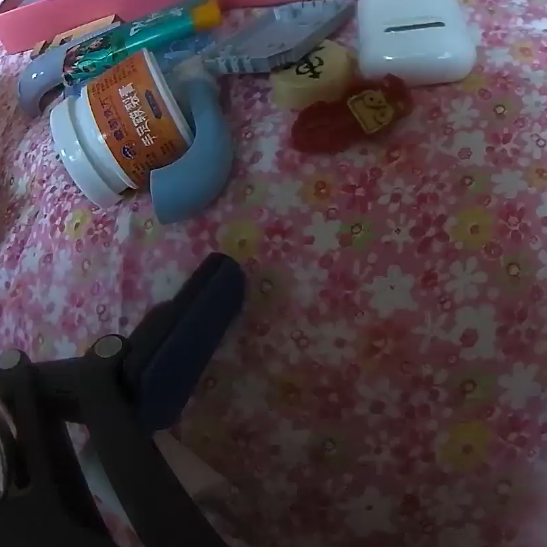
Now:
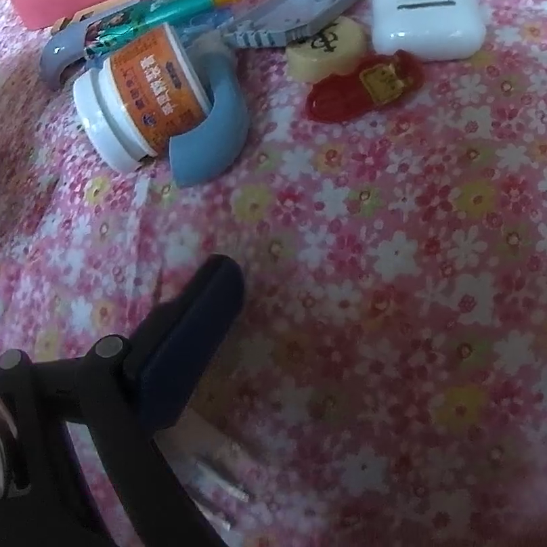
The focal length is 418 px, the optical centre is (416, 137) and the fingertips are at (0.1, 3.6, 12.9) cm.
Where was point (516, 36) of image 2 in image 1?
[507, 57]
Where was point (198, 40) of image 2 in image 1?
[178, 67]
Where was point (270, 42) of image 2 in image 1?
[253, 68]
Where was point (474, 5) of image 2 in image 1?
[463, 25]
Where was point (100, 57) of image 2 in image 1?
[78, 84]
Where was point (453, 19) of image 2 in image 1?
[442, 41]
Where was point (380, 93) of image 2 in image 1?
[369, 120]
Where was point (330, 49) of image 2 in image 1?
[315, 74]
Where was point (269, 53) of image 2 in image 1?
[253, 79]
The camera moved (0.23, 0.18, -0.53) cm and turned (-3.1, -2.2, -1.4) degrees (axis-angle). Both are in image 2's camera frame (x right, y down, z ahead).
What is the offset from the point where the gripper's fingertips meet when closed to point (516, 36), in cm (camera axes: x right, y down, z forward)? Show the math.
Same point in image 1: (507, 57)
Lens distortion: too large to triangulate
Depth by eye ~ 16.5 cm
Right of the camera ~ 4.1 cm
Down from the camera ~ -4.1 cm
From the fingertips = (right, down, depth) - fingertips = (4.1, -4.1, 16.5) - (0.1, 3.6, 12.9) = (4.0, -7.7, 3.6) cm
Between the fingers? no
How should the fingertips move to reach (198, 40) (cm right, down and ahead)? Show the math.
Same point in image 1: (178, 67)
Lens distortion: too large to triangulate
Depth by eye ~ 14.1 cm
Right of the camera ~ -8.4 cm
Down from the camera ~ -3.7 cm
From the fingertips = (right, down, depth) - fingertips = (-8.4, -3.7, 14.1) - (0.1, 3.6, 12.9) = (-8.5, -7.3, 1.2) cm
Between the fingers? no
